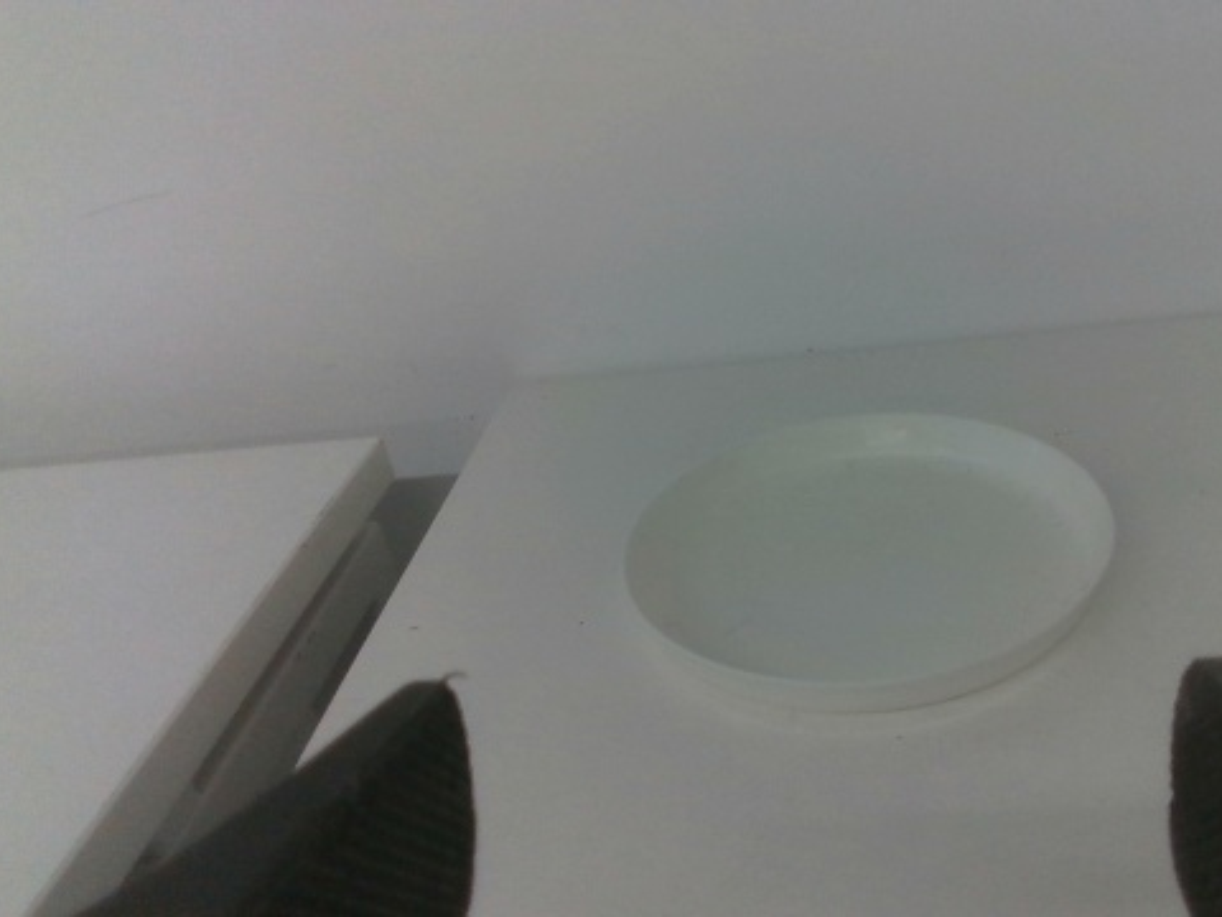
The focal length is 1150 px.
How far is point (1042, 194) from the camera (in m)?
0.582
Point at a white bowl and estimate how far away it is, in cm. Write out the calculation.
Pixel: (866, 564)
Edges: (627, 562), (1106, 562)
Size in pixels = 1106 − 627 = 479 px
Physical size ≈ 17.9 cm
Distance from the camera = focal length × physical size / size in pixels = 1150 × 17.9 / 479 = 43.0 cm
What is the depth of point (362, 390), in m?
0.650
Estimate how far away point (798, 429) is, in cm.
51.4
